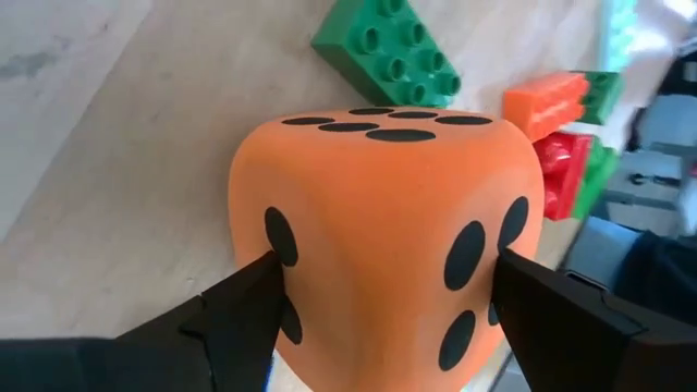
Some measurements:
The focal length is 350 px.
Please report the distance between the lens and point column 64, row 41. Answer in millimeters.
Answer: I'd say 90 mm.
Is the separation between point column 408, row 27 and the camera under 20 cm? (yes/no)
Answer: Yes.
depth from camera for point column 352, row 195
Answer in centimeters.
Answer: 7.2 cm.
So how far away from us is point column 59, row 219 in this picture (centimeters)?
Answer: Estimated at 10.2 cm.
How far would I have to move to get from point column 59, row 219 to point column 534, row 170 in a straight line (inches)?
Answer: That's roughly 5.4 in.
